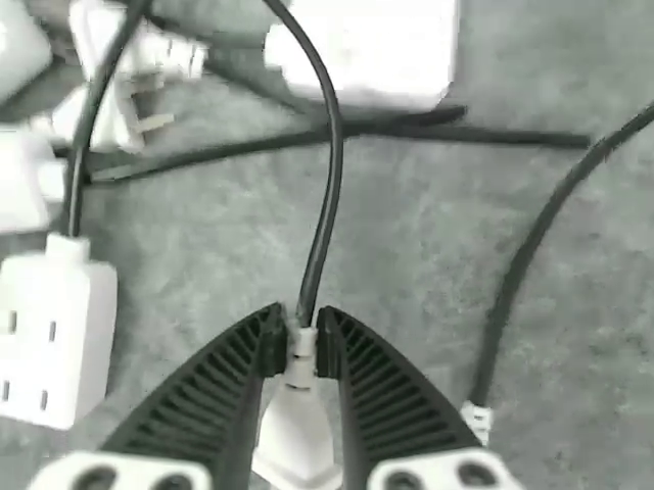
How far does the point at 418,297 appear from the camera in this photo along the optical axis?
15.7 centimetres

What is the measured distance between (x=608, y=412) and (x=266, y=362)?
0.122 m

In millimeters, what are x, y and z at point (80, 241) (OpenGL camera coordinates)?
(-76, 0, -146)

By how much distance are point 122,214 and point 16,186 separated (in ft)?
0.106

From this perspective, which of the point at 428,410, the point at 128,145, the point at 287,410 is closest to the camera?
the point at 428,410

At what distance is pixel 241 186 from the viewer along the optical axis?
0.158 m

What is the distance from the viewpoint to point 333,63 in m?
0.137

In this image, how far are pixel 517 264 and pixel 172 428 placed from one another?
0.390 ft

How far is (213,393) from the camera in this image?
9.4 centimetres

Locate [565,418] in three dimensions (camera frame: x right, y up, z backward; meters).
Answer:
(0.082, -0.060, -0.157)

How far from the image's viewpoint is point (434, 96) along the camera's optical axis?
0.138 m

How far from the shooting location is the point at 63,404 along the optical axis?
0.139 meters

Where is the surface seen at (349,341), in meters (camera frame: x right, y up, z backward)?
(0.007, -0.025, -0.116)

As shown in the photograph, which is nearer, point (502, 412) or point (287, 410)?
point (287, 410)

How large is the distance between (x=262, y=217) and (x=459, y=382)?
0.087 m

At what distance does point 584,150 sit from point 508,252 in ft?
0.135

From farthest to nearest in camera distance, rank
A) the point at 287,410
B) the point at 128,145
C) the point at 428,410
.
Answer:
the point at 128,145
the point at 287,410
the point at 428,410

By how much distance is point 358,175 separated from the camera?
0.512ft

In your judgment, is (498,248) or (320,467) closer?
(320,467)

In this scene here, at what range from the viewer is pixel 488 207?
0.155 meters

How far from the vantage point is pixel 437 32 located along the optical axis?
0.133 m

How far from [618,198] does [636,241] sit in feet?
0.051

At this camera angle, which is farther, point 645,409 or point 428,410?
point 645,409
